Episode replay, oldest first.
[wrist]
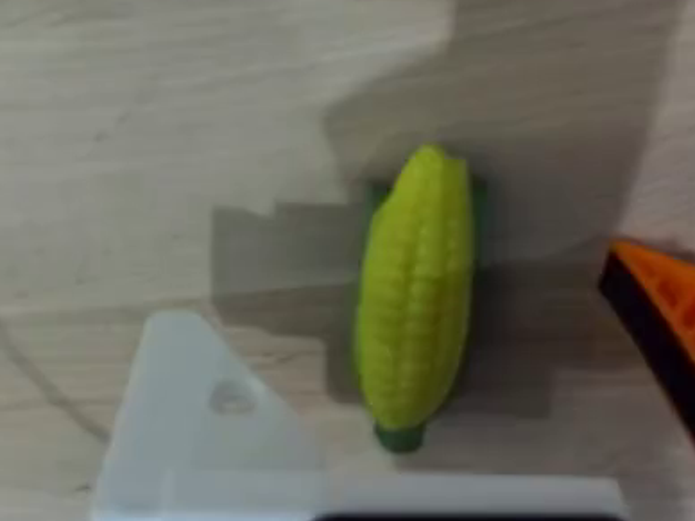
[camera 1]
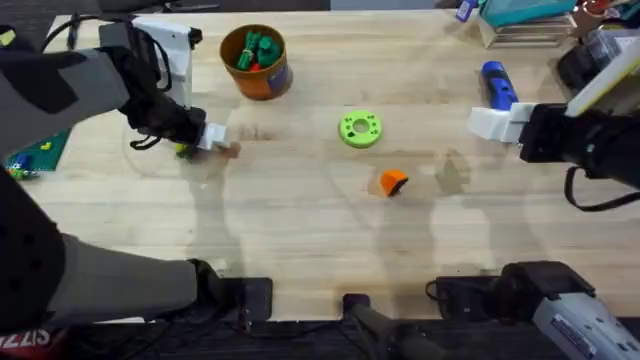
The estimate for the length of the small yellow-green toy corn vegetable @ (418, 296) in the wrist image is 96 mm.
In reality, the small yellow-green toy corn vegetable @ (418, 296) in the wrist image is 32 mm wide.
